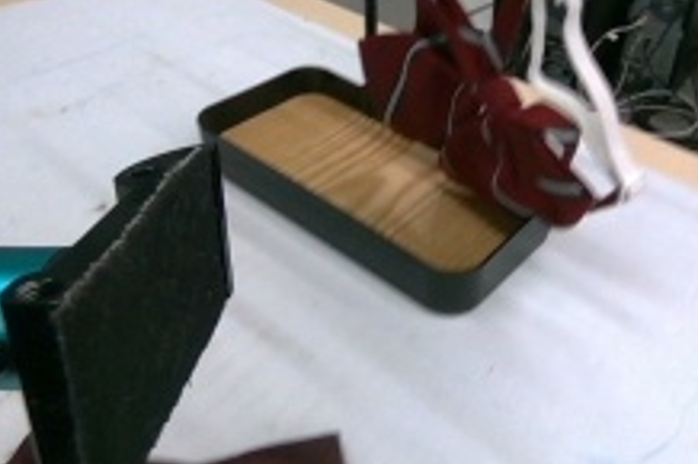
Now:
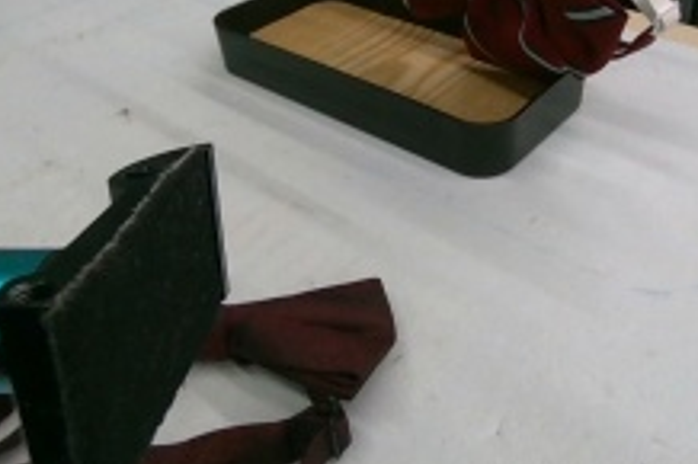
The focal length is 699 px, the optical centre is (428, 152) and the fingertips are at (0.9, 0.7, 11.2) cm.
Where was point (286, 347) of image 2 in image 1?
out of view
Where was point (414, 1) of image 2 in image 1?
[395, 123]
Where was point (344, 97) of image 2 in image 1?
[318, 218]
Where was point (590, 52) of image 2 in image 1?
[556, 212]
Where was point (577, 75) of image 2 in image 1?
[545, 222]
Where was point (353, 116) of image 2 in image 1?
[328, 234]
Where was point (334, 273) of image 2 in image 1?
[295, 419]
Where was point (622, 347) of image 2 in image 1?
out of view
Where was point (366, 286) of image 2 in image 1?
[324, 443]
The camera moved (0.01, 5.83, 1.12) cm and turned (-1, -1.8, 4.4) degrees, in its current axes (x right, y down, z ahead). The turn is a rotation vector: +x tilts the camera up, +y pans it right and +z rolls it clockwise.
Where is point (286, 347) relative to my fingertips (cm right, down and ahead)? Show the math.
Match in image 1: out of view, so can't triangulate
Depth by eye ~ 21.4 cm
Right of the camera = (x - centre x) * depth / focal length = (286 - 428) * 21.4 / 699 = -4.3 cm
Down from the camera = (y - centre y) * depth / focal length = (347 - 152) * 21.4 / 699 = 6.0 cm
Offset = (right, down, depth) - fingertips = (-4.3, 6.0, 21.4) - (0.9, 0.7, 11.2) = (-5.2, 5.3, 10.2) cm
Between the fingers? no
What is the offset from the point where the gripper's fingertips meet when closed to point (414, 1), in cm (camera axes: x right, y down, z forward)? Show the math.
Match in image 1: (395, 123)
Lens distortion: small
Corrected for the turn = (395, 123) rotated by (1, 1.8, -4.4) degrees = (414, 113)
Shift in y = 113 - 1 = 112 px
Pixels from centre = 113 - 152 = -39 px
Depth = (focal length * move down - pixels from centre * move ahead) / shift = (699 * 5.83 - (-39) * 1.12) / 112 = (4075.17 - (-43.68)) / 112 = 4118.85 / 112 = 36.8 cm
Right of the camera = (x - centre x) * depth / focal length = (414 - 428) * 36.8 / 699 = -0.7 cm
Down from the camera = (y - centre y) * depth / focal length = (1 - 152) * 36.8 / 699 = -7.9 cm
Offset = (right, down, depth) - fingertips = (-0.7, -7.9, 36.8) - (0.9, 0.7, 11.2) = (-1.6, -8.6, 25.6) cm
Between the fingers? no
